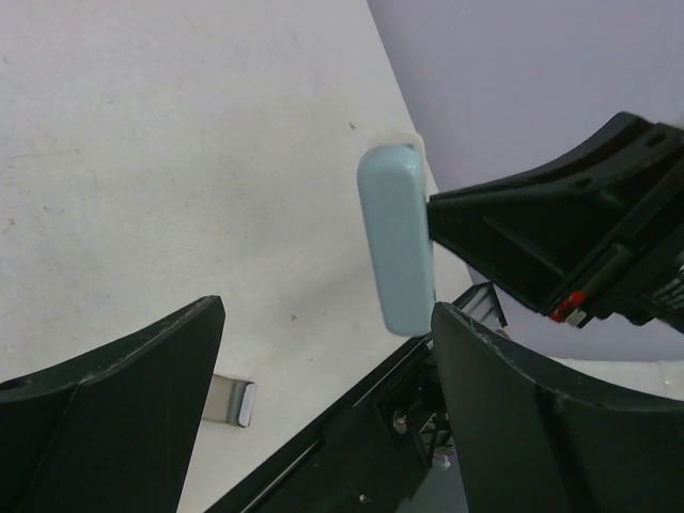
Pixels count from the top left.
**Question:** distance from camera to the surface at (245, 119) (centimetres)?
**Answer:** 47.7

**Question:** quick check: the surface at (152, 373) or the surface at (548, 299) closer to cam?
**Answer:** surface at (152, 373)

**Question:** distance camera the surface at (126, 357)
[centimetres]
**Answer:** 9.1

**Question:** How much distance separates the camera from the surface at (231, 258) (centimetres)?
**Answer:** 42.1

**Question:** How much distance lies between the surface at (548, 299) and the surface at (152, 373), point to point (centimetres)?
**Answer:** 18.8

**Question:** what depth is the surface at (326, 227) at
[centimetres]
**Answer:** 53.1

